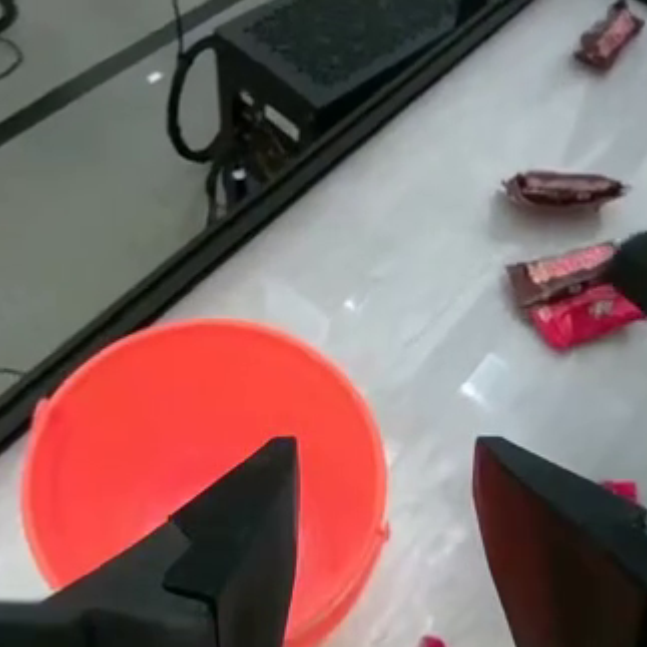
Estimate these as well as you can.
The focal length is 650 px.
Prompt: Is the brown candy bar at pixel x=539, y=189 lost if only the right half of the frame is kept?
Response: no

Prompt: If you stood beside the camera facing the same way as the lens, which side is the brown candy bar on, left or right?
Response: right

